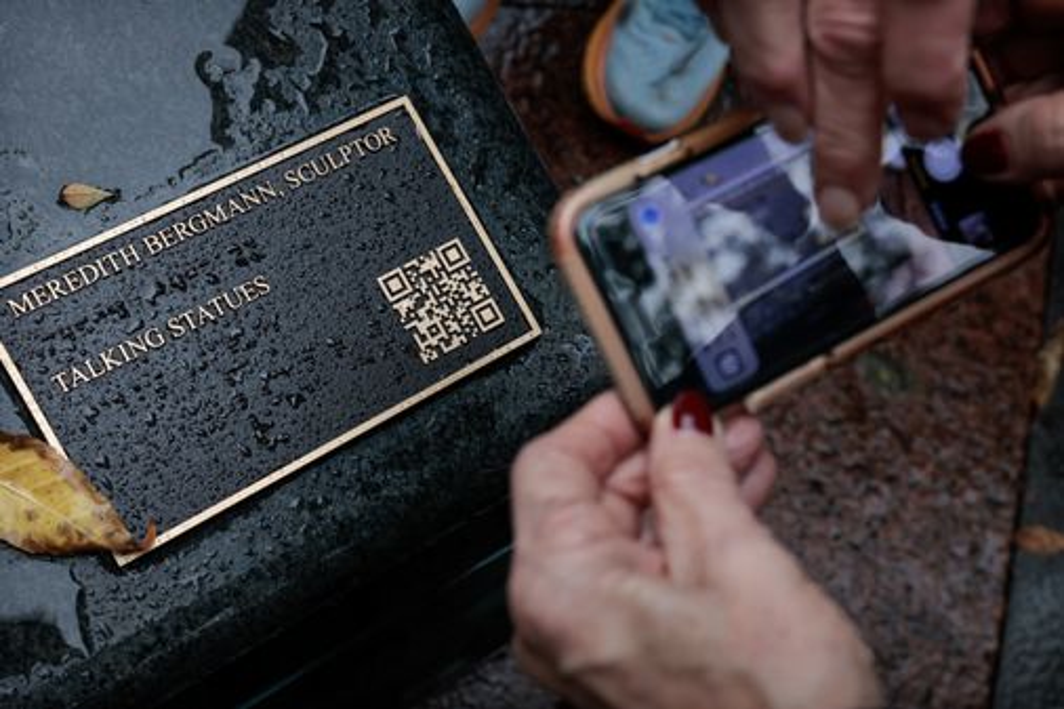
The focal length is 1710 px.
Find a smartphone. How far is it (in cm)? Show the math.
Location: (770, 255)
Opposite edges: (577, 297), (1044, 205)
Size in pixels = √((1044 − 577)² + (297 − 205)²) = 476 px
Actual size ≈ 14.4 cm
Distance from the camera = focal length × actual size ÷ size in pixels = 1710 × 14.4 ÷ 476 = 51.7 cm
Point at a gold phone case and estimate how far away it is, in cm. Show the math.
Location: (791, 377)
Opposite edges: (556, 255), (1031, 255)
Size in pixels = 1031 − 556 = 475 px
Actual size ≈ 13.8 cm
Distance from the camera = focal length × actual size ÷ size in pixels = 1710 × 13.8 ÷ 475 = 49.7 cm
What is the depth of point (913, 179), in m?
0.534
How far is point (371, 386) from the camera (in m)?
0.566
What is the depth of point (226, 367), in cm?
56.0
